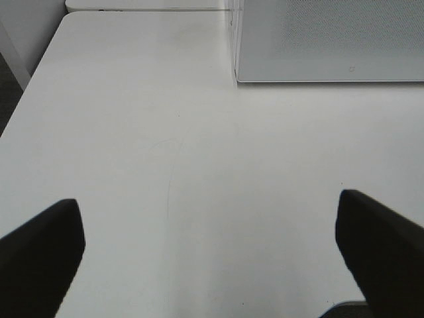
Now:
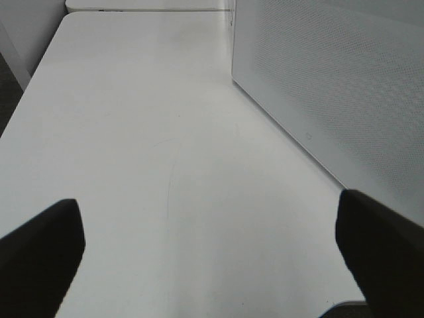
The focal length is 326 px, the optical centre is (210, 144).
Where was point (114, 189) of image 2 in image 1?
[115, 189]
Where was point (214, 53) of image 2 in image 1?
[214, 53]
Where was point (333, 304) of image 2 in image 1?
[333, 304]
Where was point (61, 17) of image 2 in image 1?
[61, 17]
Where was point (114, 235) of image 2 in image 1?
[115, 235]
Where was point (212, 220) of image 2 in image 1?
[212, 221]
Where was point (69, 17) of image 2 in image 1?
[69, 17]
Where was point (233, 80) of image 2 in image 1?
[236, 80]
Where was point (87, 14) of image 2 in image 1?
[87, 14]
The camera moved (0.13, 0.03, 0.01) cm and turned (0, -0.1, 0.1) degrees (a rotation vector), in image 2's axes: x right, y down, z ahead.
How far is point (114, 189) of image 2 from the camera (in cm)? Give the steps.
Match in image 1: (115, 189)
Lens distortion: small
Without the rotation = (115, 189) rotated by (0, 0.1, -0.1) degrees = (116, 189)
Disparity in x = 116 − 114 = 2 px, too small to triangulate
Depth by eye ≈ 42.1 cm
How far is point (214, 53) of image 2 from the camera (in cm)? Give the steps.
Match in image 1: (214, 53)
Lens distortion: small
Without the rotation = (214, 53) rotated by (0, 0.1, -0.1) degrees = (214, 53)
Disparity in x = 214 − 214 = 0 px, too small to triangulate
Depth by eye ≈ 61.3 cm
